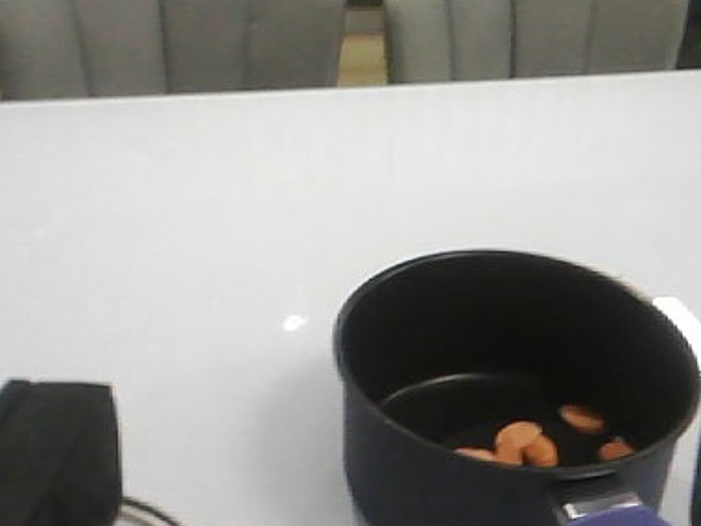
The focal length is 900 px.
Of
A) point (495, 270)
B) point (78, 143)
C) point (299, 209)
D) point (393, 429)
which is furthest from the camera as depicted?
point (78, 143)

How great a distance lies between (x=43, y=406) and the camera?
102 millimetres

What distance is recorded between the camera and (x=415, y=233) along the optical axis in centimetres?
68.3

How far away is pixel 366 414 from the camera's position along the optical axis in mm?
390

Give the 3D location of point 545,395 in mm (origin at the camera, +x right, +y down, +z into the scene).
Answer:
(111, 76, 513)

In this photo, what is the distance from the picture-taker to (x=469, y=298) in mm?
506

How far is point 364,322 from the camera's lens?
0.469 meters

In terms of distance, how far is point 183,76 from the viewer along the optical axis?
1.369 metres

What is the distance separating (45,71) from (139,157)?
0.542 meters

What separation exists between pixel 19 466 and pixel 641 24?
139.5 cm

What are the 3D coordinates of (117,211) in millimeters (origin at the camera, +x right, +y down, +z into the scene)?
(-176, -39, 701)

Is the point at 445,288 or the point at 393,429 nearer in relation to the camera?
the point at 393,429

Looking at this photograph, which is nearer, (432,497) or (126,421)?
(432,497)

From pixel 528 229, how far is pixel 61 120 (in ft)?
1.435

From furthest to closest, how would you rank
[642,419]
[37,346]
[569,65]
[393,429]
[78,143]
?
[569,65], [78,143], [37,346], [642,419], [393,429]

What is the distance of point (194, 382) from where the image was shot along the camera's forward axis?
1.745 feet

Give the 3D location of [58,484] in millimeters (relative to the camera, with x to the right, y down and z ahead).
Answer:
(-28, 22, 92)

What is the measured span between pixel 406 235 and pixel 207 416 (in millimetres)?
235

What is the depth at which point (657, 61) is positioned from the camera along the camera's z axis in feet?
4.431

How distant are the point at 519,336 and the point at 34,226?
372mm

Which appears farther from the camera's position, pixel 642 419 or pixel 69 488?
pixel 642 419

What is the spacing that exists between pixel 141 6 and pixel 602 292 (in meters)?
1.023

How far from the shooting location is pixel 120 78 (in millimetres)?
1333
